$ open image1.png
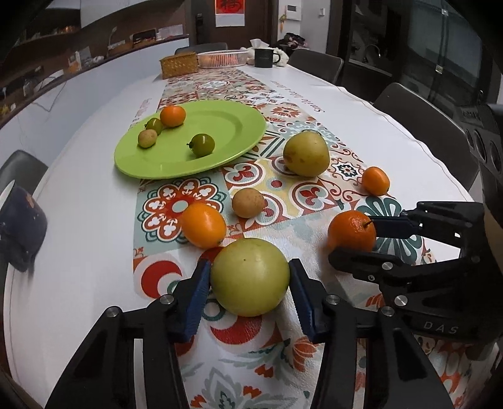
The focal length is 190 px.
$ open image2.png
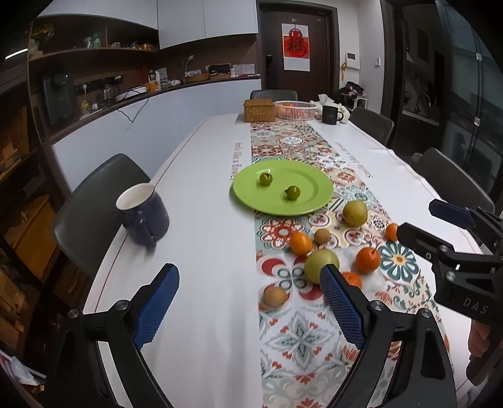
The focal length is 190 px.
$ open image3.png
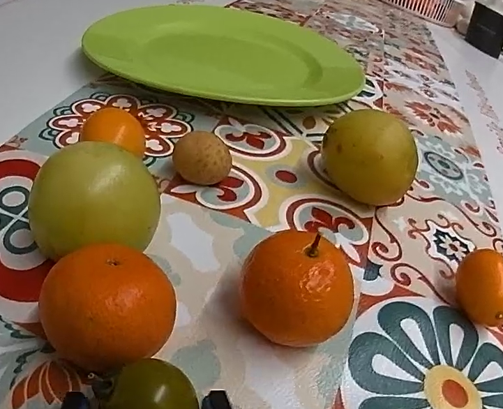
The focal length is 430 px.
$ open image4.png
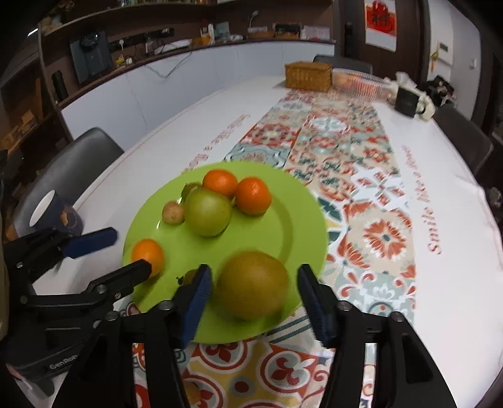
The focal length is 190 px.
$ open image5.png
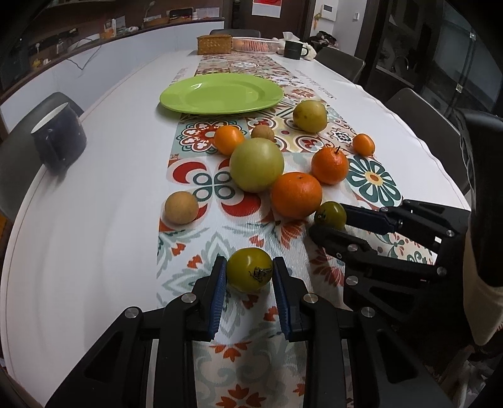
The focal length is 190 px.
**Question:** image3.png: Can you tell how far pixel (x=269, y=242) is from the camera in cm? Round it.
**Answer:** 14cm

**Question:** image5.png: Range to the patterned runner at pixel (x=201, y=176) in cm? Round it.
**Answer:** 19cm

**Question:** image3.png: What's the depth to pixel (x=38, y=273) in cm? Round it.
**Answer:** 15cm

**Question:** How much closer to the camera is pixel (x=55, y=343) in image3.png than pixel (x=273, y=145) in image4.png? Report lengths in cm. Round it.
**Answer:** 21cm

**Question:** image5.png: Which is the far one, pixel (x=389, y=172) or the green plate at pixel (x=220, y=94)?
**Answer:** the green plate at pixel (x=220, y=94)

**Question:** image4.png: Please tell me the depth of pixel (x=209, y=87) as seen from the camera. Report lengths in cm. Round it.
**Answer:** 120cm

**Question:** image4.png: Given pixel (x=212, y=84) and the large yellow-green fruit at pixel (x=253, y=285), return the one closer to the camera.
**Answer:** the large yellow-green fruit at pixel (x=253, y=285)

